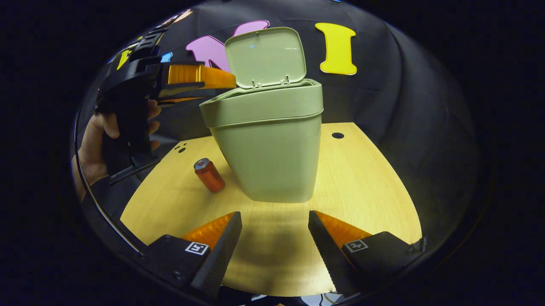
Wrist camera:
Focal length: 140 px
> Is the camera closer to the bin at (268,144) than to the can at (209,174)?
Yes.
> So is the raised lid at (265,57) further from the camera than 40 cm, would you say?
No.
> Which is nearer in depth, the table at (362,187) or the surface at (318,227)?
surface at (318,227)
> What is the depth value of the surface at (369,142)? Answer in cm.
44.8
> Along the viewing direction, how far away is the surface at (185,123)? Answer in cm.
64.7
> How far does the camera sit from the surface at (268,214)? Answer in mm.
303
